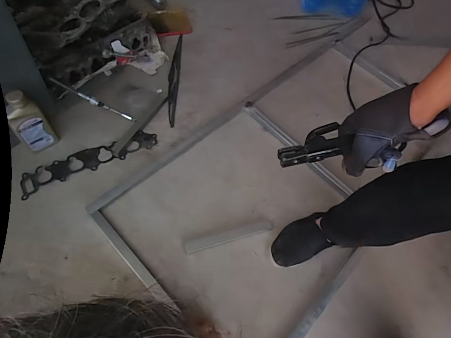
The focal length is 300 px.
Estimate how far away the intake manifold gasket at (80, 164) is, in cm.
86.4
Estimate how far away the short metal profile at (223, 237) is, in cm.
79.1
